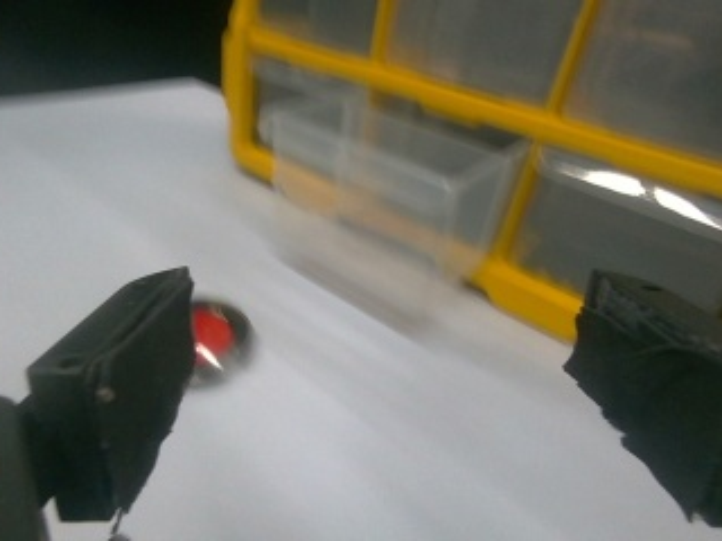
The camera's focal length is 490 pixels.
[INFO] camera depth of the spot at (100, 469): 63 mm
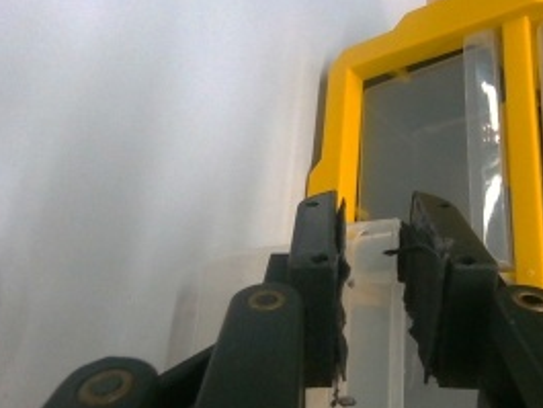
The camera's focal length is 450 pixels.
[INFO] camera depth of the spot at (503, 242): 172 mm
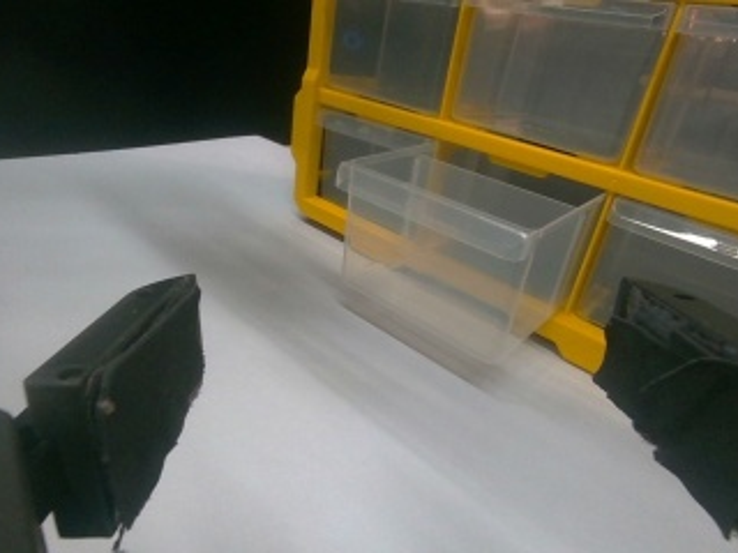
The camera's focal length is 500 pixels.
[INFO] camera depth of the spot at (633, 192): 277 mm
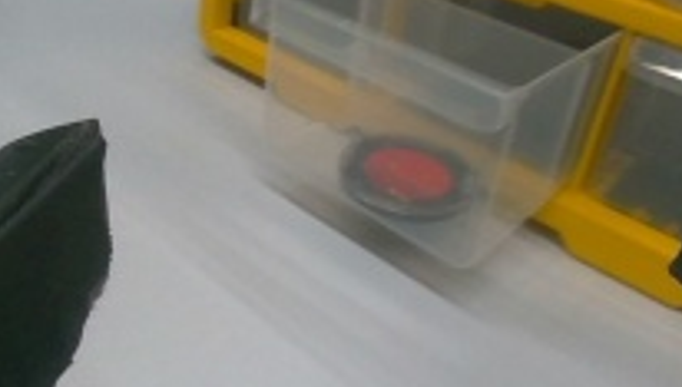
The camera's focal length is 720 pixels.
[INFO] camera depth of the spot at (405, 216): 290 mm
